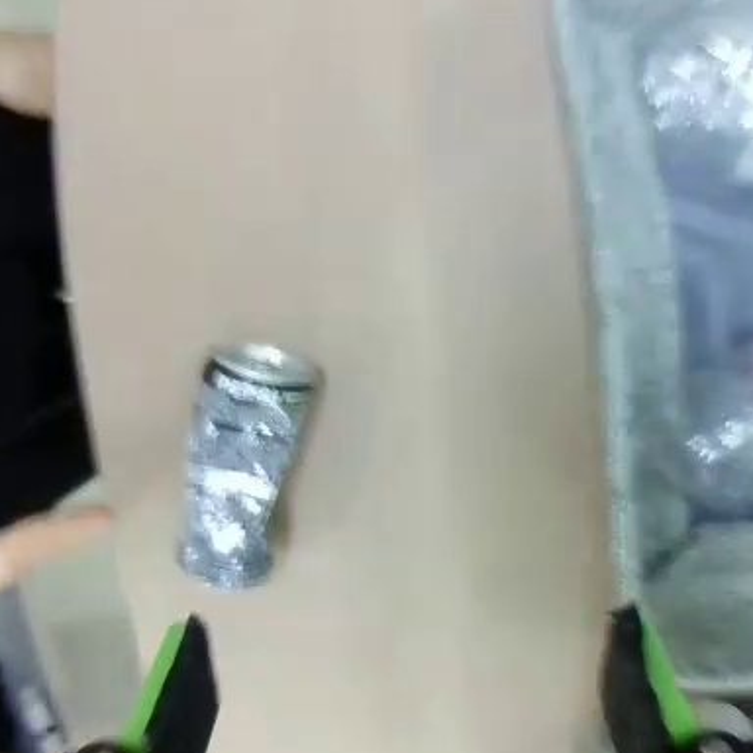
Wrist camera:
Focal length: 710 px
Question: To grasp the can, what opening width is needed, in meters? Roughly is fine.
Answer: 0.05m

Question: How long is the can, as best you can tell, in meters? Roughly is fine.
Answer: 0.12m

